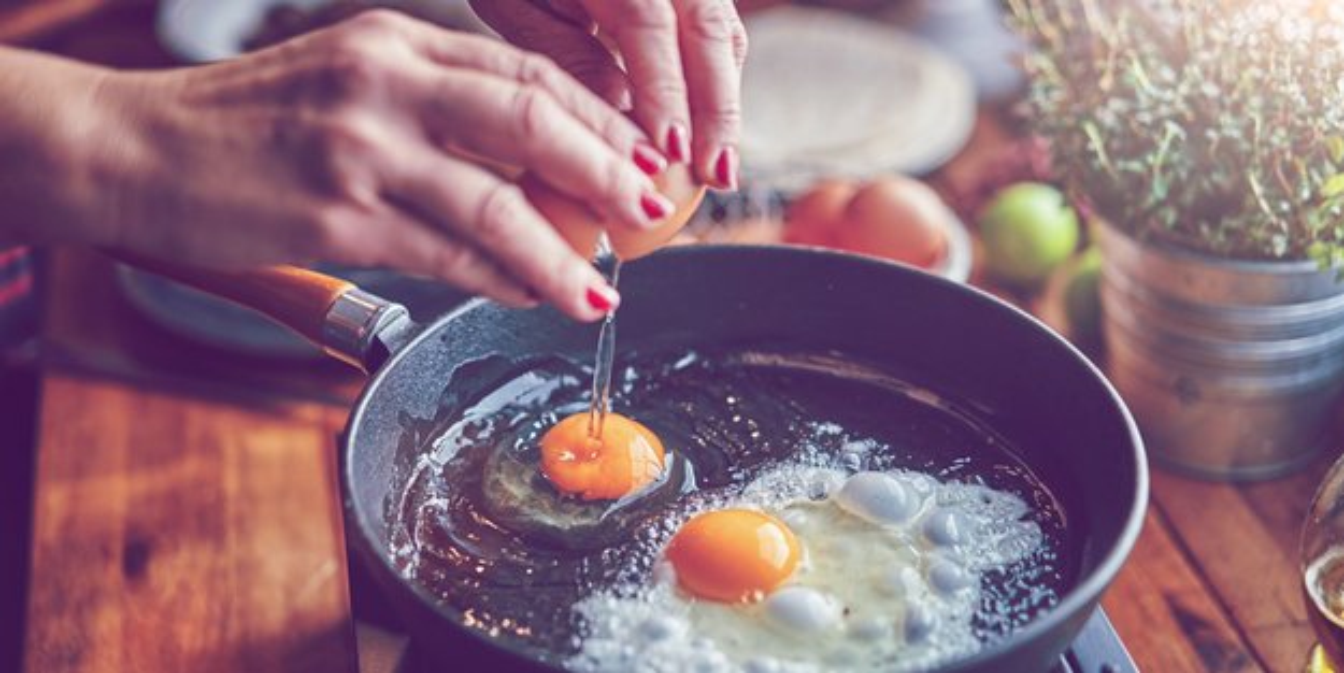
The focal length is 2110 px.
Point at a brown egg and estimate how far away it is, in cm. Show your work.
Location: (618, 237)
Edges: (547, 218), (697, 207)
Size in pixels = √((697 - 547)² + (218 - 207)²) = 150 px
Actual size ≈ 4.8 cm
Depth = focal length · actual size / size in pixels = 2110 · 4.8 / 150 = 67.5 cm
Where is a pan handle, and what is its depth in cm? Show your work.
Location: (304, 306)
Edges: (108, 252), (407, 338)
Size in pixels = √((407 - 108)² + (338 - 252)²) = 311 px
Actual size ≈ 11.3 cm
Depth = focal length · actual size / size in pixels = 2110 · 11.3 / 311 = 76.7 cm
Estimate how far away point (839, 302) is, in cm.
83.4
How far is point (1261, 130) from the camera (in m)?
0.86
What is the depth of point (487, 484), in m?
0.79
